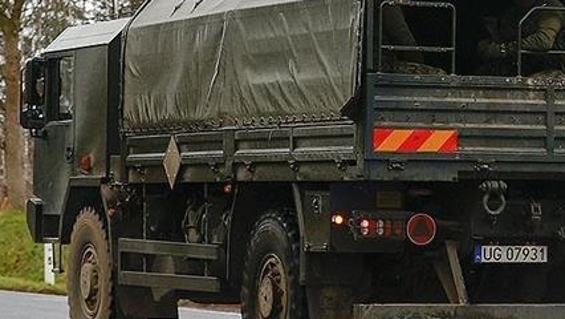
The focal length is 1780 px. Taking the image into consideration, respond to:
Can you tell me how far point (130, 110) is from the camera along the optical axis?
15.2 metres

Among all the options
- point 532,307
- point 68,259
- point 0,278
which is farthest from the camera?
point 0,278

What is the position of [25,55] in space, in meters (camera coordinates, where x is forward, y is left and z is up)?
(63.87, 9.10, 3.71)

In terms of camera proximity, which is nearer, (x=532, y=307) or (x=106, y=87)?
(x=532, y=307)

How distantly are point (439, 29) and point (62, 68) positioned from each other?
455 cm

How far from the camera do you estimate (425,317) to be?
11.2 meters

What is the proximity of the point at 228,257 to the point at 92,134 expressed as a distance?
9.69 feet

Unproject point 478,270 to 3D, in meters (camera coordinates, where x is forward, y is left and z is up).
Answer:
(12.11, -1.33, -0.75)

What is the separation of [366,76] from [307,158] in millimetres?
919

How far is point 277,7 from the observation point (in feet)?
41.8

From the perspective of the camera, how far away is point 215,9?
13.8 m

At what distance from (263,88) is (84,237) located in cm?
382

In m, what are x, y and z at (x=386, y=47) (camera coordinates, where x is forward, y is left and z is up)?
(11.36, -0.66, 0.72)

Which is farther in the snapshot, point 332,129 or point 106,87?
point 106,87

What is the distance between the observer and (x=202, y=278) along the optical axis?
13.9 m

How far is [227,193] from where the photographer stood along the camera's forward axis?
13.6m

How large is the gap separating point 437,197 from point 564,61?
1.35m

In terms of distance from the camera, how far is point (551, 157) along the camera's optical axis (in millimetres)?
11388

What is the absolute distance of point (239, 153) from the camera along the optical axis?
13.0 metres

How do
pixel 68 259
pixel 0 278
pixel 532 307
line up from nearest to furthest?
pixel 532 307
pixel 68 259
pixel 0 278

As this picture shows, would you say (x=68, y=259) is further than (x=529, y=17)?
Yes

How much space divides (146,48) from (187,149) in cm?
142

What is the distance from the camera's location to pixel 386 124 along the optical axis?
1113 centimetres
